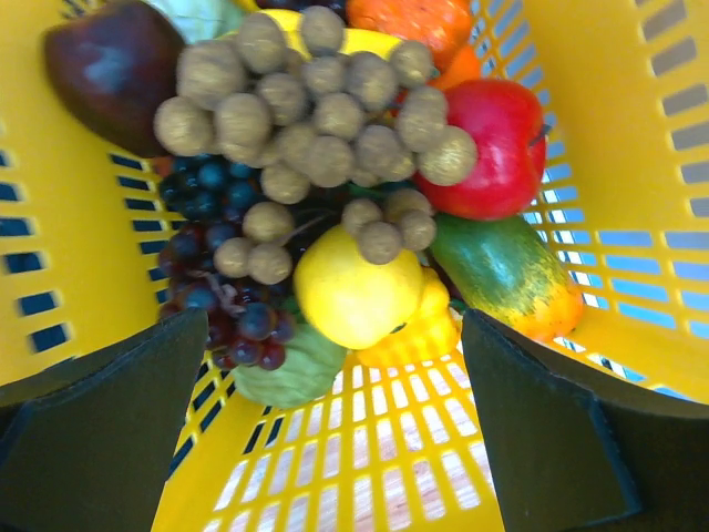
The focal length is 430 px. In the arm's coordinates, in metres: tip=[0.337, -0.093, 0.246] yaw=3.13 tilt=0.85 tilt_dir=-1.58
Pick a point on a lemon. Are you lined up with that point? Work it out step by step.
Lemon: at (356, 299)
Going straight down, the gripper lands at: (340, 296)
Error right in the image ≈ 0.009 m
Error up in the image ≈ -0.002 m
Image right, in the arm's axes = (cos(yaw), sin(yaw)) = (cos(3.13), sin(3.13)) = (-1.000, 0.012)
Image up, in the arm's axes = (-sin(yaw), cos(yaw)) = (-0.012, -1.000)
Move = error right * image right + error up * image up = 0.009 * (-1.000, 0.012) + (-0.002) * (-0.012, -1.000) = (-0.009, 0.002) m
New position = tip + move = (0.337, -0.093) + (-0.009, 0.002) = (0.328, -0.091) m
Length of the move = sqrt((-0.009)^2 + 0.002^2) = 0.009 m
Lined up (within 0.02 m)? 0.009 < 0.02, so yes
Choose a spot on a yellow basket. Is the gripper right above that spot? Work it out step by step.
Yellow basket: at (382, 454)
Going straight down, the gripper lands at: (340, 296)
Error right in the image ≈ 0.023 m
Error up in the image ≈ -0.084 m
Image right, in the arm's axes = (cos(yaw), sin(yaw)) = (cos(3.13), sin(3.13)) = (-1.000, 0.012)
Image up, in the arm's axes = (-sin(yaw), cos(yaw)) = (-0.012, -1.000)
Move = error right * image right + error up * image up = 0.023 * (-1.000, 0.012) + (-0.084) * (-0.012, -1.000) = (-0.022, 0.084) m
New position = tip + move = (0.337, -0.093) + (-0.022, 0.084) = (0.315, -0.009) m
Length of the move = sqrt((-0.022)^2 + 0.084^2) = 0.087 m
Lined up (within 0.02 m)? 0.087 >= 0.02, so no
